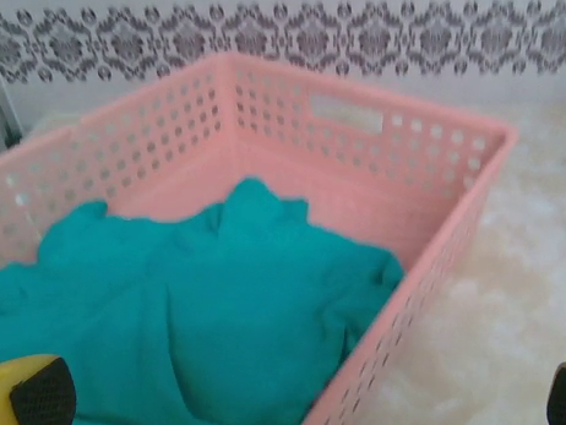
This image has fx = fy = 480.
**distance camera the surface at column 142, row 421
I need it in m.**
0.216

**Report the depth value at the surface at column 118, row 114. I need it in m.**
0.345

**Work out how far the surface at column 33, row 156 is from the surface at column 447, row 321. I need it in m.**
0.274

